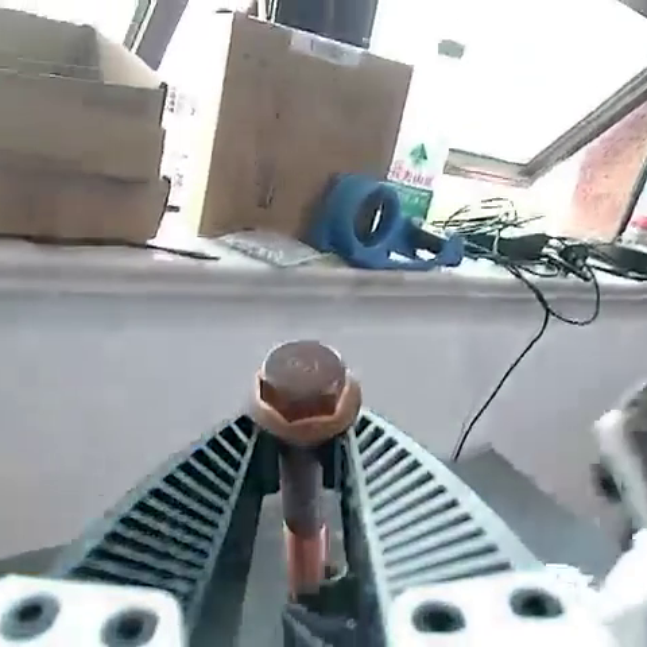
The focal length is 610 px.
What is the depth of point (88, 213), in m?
0.397
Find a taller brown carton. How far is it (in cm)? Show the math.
Position in the image: (299, 108)
Opposite edges: (249, 228), (305, 34)
Size in the image = √((305 − 249)² + (228 − 34)²) = 202 px
Actual size ≈ 16.8 cm
Distance from the camera = focal length × actual size / size in the image = 610 × 16.8 / 202 = 50.7 cm
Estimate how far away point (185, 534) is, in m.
0.091
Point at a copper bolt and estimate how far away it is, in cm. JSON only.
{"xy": [306, 396], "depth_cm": 11.3}
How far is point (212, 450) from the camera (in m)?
0.111
